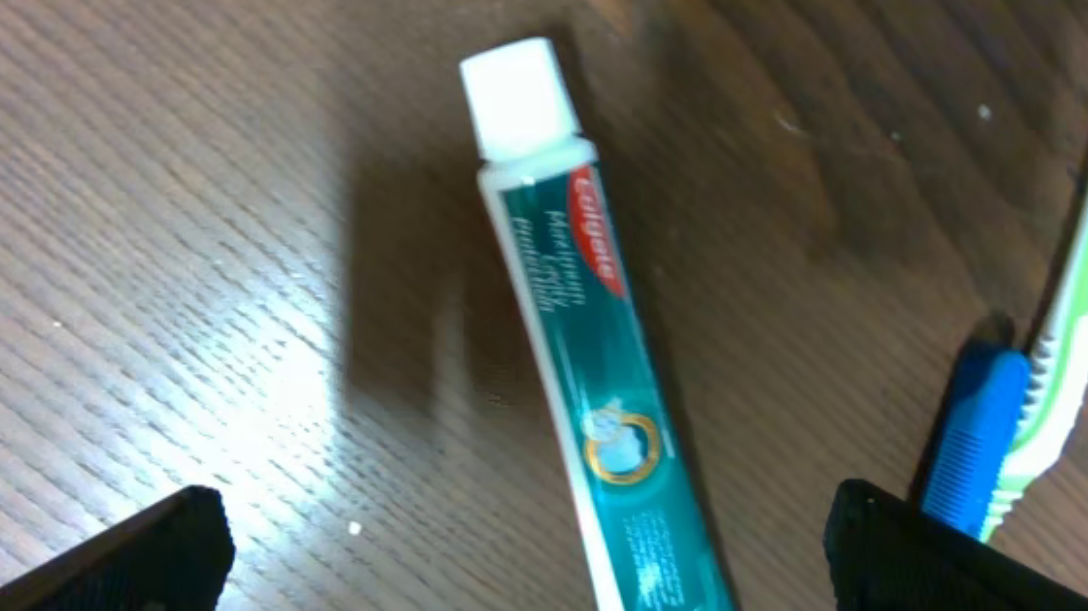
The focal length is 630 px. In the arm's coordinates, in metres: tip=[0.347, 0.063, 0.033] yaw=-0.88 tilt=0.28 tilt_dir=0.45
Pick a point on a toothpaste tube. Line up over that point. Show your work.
Toothpaste tube: at (660, 586)
Spot straight below the gripper: (496, 412)
Error right in the image ≈ 0.033 m
Error up in the image ≈ -0.031 m
Image right, in the arm's axes = (cos(yaw), sin(yaw)) = (cos(-0.88), sin(-0.88)) = (0.637, -0.771)
Image up, in the arm's axes = (-sin(yaw), cos(yaw)) = (0.771, 0.637)
Move = error right × image right + error up × image up = 0.033 × (0.637, -0.771) + (-0.031) × (0.771, 0.637) = (-0.003, -0.045) m
Target = tip + move = (0.347, 0.063) + (-0.003, -0.045) = (0.344, 0.018) m
Distance to move = √((-0.003)² + (-0.045)²) = 0.045 m
Lined up before the move (within 0.02 m)? 0.045 ≥ 0.02, so no
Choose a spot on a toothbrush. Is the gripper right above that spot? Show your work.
Toothbrush: at (1061, 353)
Spot straight below the gripper: (496, 412)
Error right in the image ≈ 0.121 m
Error up in the image ≈ 0.014 m
Image right, in the arm's axes = (cos(yaw), sin(yaw)) = (cos(-0.88), sin(-0.88)) = (0.637, -0.771)
Image up, in the arm's axes = (-sin(yaw), cos(yaw)) = (0.771, 0.637)
Move = error right × image right + error up × image up = 0.121 × (0.637, -0.771) + 0.014 × (0.771, 0.637) = (0.088, -0.084) m
Target = tip + move = (0.347, 0.063) + (0.088, -0.084) = (0.435, -0.021) m
Distance to move = √(0.088² + (-0.084)²) = 0.122 m
Lined up (within 0.02 m)? 0.122 ≥ 0.02, so no
